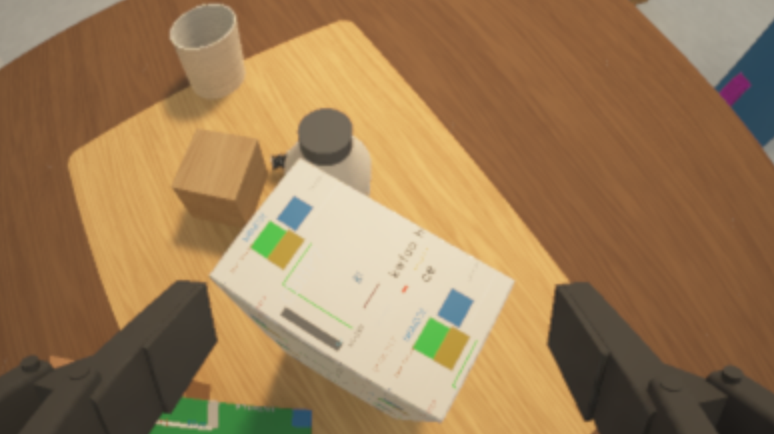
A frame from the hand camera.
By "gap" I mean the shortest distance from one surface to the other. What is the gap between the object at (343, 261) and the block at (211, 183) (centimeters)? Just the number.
7.5
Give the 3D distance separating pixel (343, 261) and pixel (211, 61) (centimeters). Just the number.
27.5
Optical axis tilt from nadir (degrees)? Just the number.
25
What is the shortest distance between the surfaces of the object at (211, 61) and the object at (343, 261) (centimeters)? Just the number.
20.1
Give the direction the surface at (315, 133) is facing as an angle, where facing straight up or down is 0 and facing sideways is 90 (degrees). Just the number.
0
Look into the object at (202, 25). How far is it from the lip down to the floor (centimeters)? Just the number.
6.4
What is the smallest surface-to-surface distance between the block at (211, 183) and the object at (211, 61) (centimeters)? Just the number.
6.9
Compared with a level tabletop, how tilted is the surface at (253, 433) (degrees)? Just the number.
35
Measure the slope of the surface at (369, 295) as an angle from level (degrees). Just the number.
0
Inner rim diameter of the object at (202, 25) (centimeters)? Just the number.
5.5
